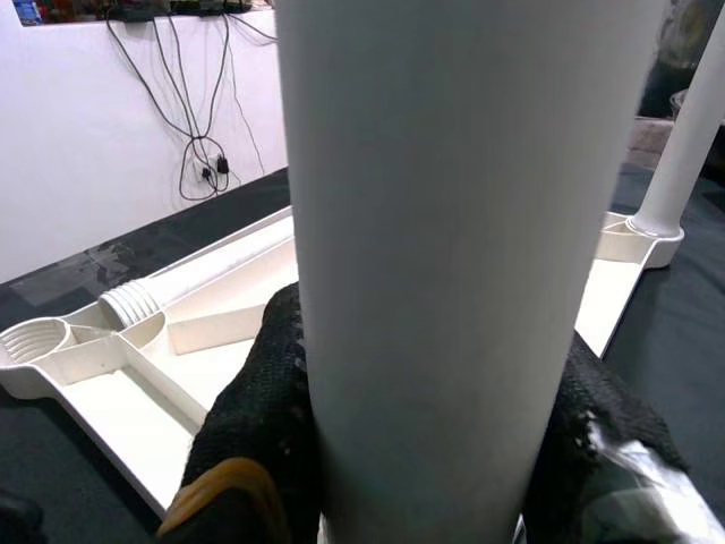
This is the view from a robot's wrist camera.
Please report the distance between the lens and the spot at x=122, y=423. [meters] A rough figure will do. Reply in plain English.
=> The spot at x=122, y=423 lies at roughly 0.28 meters from the camera.
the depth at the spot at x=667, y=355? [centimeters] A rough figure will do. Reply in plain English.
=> Seen from the camera, the spot at x=667, y=355 lies at a depth of 38 centimeters.
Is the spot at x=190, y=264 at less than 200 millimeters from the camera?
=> no
